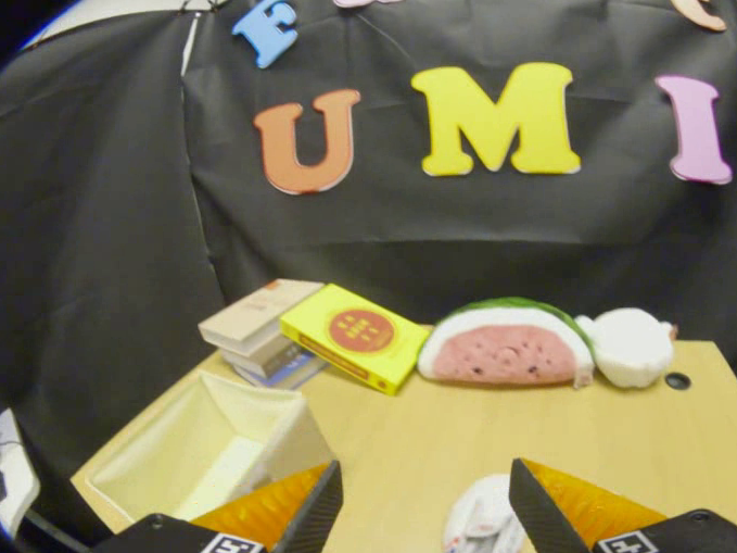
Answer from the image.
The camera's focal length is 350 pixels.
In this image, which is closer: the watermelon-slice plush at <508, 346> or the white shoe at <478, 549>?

The white shoe is closer.

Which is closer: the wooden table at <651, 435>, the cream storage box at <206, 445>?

Should be the wooden table.

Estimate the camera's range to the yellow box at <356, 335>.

The camera is 640 millimeters from the yellow box at <356, 335>.

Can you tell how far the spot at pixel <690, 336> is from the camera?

The spot at pixel <690, 336> sits about 581 millimeters away.

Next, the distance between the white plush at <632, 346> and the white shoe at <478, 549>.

My estimate is 411 millimeters.

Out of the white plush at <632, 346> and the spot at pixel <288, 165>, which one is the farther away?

It would be the spot at pixel <288, 165>.

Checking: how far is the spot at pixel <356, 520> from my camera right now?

Somewhere near 323 millimeters.

